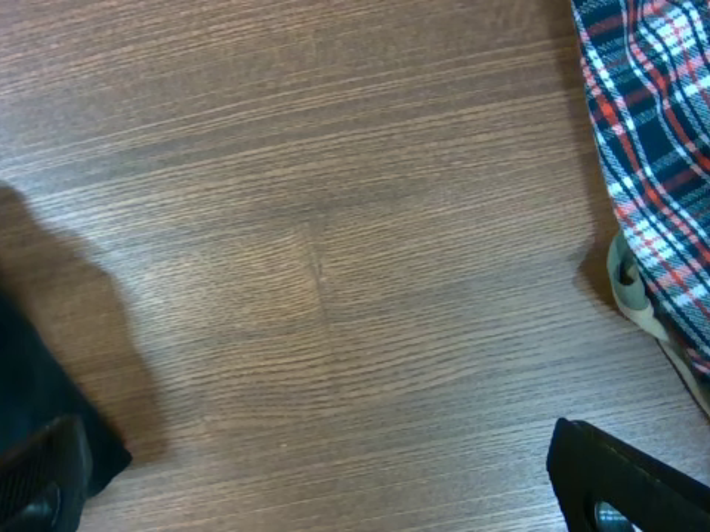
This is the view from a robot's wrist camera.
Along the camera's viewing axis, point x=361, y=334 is 255 millimetres out.
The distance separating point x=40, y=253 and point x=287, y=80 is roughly 162 millimetres.
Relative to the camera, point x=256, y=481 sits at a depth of 252 millimetres.
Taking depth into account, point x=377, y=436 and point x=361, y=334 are 55 millimetres apart.
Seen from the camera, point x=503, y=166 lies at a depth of 259 millimetres.
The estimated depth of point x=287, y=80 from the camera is 254 millimetres.
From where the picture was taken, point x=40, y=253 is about 247 millimetres away.
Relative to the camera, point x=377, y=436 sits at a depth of 255 millimetres.
